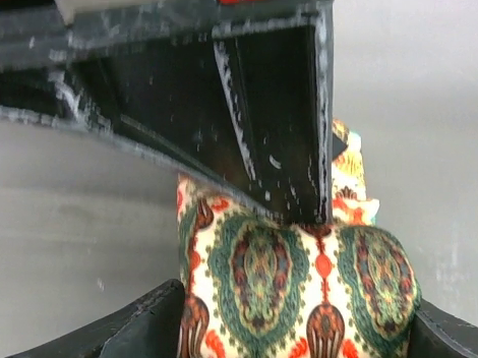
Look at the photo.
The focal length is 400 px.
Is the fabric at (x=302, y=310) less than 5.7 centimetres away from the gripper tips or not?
Yep
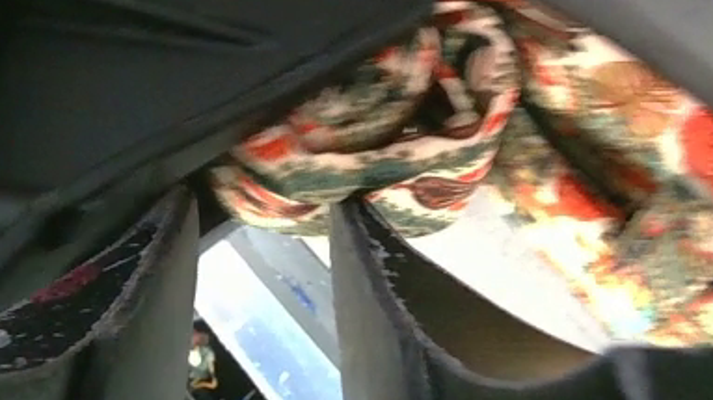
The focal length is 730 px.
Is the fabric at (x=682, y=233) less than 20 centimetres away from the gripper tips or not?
Yep
